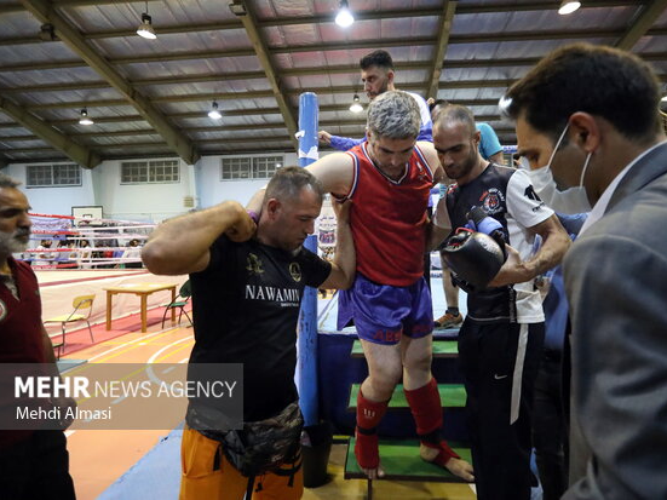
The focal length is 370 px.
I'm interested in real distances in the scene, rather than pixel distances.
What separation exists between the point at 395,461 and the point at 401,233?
149cm

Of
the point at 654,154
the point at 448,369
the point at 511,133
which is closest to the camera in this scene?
the point at 654,154

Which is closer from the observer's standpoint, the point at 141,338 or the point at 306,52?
the point at 141,338

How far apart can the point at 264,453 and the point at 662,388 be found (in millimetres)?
1354

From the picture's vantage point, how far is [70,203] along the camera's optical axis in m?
17.6

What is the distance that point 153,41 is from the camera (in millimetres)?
10482

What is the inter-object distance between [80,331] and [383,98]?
23.8 ft

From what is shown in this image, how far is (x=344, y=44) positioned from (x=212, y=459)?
1097cm

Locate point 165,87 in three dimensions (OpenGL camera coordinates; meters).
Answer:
(-5.60, 5.43, -12.57)

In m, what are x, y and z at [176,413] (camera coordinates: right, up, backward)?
(-1.55, -1.61, -3.71)

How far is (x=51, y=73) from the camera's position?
1197cm

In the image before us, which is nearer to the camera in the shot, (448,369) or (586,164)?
(586,164)

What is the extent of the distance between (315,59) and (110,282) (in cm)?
824

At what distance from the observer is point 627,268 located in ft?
1.78

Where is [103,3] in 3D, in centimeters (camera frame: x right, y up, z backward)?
(-551, 594, -911)

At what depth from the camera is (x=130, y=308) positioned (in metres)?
8.16

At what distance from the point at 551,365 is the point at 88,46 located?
43.9ft

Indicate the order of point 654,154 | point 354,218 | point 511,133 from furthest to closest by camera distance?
point 511,133, point 354,218, point 654,154

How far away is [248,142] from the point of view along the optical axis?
1574cm

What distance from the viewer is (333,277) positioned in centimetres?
202

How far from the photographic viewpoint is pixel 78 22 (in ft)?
32.8

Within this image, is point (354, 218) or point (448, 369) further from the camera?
point (448, 369)

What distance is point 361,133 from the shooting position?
47.9 feet
